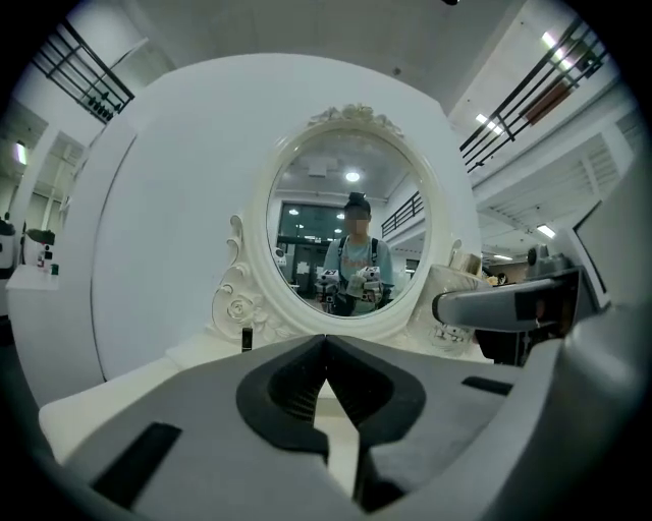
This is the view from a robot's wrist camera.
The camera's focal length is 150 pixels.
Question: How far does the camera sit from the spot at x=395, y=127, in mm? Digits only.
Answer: 372

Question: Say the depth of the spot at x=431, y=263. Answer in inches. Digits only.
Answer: 14.0

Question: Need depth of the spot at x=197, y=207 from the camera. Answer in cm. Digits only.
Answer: 36.1

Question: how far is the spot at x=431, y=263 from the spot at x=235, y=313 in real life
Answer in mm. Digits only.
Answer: 494

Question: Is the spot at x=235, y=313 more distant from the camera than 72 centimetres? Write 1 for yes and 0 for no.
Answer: 0

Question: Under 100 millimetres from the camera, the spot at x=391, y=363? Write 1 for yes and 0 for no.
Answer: 1

